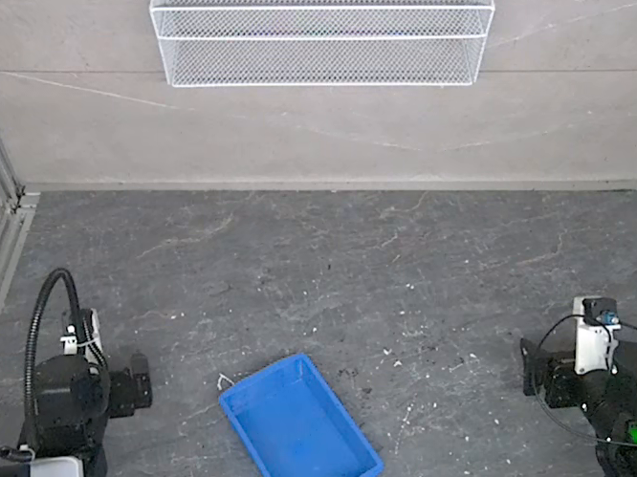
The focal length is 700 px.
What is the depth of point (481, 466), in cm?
91.7
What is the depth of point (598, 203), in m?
1.222
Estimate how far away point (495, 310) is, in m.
1.072
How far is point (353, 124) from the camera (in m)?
1.166
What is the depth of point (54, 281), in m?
0.714
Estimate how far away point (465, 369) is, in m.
1.007
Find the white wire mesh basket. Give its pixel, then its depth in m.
(255, 15), 0.928 m
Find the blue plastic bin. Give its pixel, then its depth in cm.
(289, 420), 94.1 cm
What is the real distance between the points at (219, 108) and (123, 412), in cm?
52.0
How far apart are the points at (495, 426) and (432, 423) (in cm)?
8.6
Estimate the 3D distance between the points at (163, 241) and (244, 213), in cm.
14.6
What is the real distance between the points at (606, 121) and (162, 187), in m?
0.777
